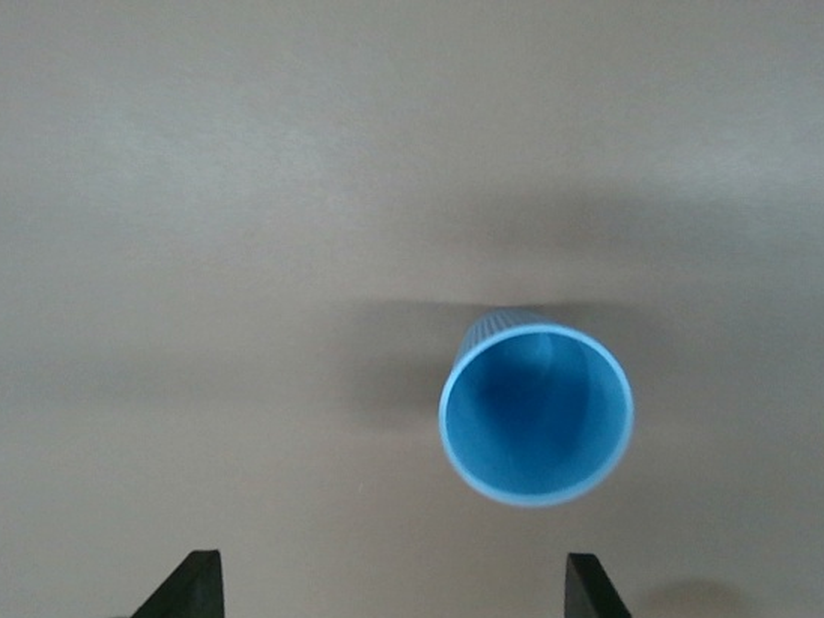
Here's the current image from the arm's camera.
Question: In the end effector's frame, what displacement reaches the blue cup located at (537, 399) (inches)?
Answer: Right 2.9 in / up 1.1 in / forward 7.3 in.

